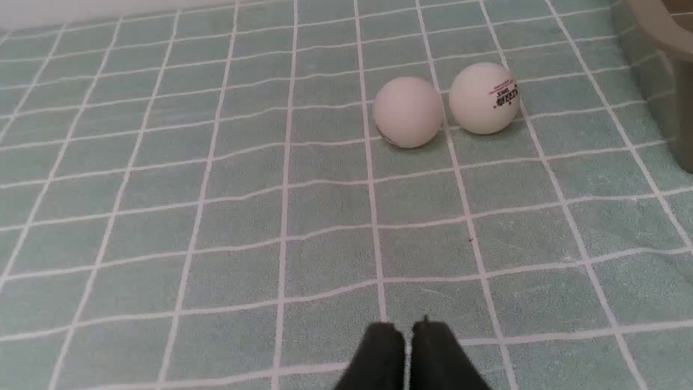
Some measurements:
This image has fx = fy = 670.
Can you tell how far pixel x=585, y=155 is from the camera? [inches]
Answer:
That's 14.2 in.
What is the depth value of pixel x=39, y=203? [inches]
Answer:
The depth is 15.2 in.
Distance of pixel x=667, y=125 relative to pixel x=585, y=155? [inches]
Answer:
My estimate is 1.7 in.
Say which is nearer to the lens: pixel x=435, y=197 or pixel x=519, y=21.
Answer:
Pixel x=435, y=197, I think.
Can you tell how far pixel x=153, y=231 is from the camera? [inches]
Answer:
I'd say 14.1 in.
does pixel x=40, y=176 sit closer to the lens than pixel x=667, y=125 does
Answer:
no
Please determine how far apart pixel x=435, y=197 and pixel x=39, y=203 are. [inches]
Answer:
I get 8.6 in.
